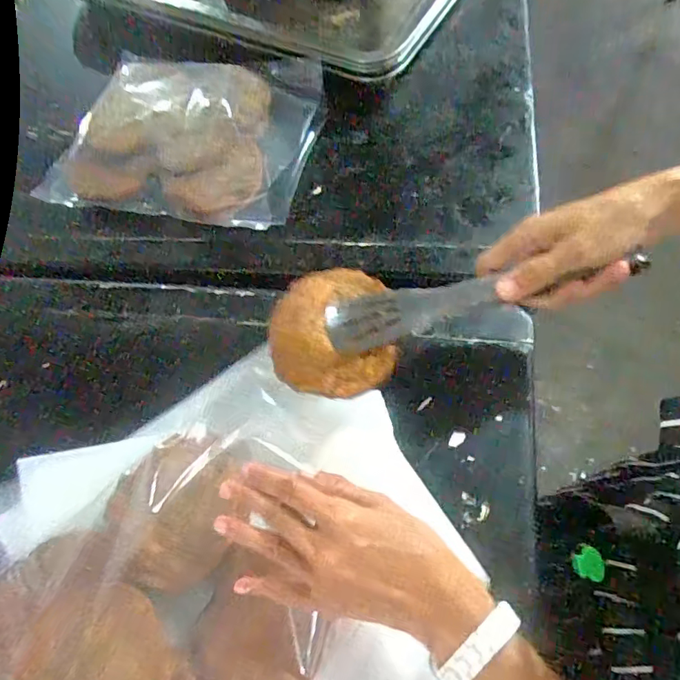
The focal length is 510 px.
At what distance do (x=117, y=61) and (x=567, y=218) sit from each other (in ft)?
2.062

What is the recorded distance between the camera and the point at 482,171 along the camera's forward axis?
1.816ft

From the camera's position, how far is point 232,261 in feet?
1.744

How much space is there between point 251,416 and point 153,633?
0.541 feet

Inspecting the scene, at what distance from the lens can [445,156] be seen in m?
0.562

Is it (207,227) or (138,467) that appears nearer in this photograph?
(138,467)

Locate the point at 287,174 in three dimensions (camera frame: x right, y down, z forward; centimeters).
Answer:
(-5.6, -17.4, 54.1)

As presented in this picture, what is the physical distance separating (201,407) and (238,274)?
0.161 metres

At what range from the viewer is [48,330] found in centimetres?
50.6

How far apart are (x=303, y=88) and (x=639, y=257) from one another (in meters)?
0.397

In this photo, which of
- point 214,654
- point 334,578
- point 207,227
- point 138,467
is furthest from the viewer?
point 207,227

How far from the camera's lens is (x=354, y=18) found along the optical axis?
62.5cm

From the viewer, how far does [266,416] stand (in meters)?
0.425

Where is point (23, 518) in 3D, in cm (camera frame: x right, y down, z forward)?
(-24.8, 14.0, 40.3)

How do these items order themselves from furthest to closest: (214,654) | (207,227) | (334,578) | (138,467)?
(207,227) > (138,467) > (214,654) > (334,578)

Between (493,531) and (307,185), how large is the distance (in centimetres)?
37.9

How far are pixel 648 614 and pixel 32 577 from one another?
0.441 m

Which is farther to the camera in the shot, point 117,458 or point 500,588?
point 117,458

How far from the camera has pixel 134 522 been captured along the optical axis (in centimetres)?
39.6

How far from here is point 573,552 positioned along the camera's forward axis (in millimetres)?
390

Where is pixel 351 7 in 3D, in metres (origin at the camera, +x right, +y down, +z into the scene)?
(0.014, -0.403, 0.624)

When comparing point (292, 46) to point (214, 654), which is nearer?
point (214, 654)

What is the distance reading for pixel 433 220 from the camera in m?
0.530
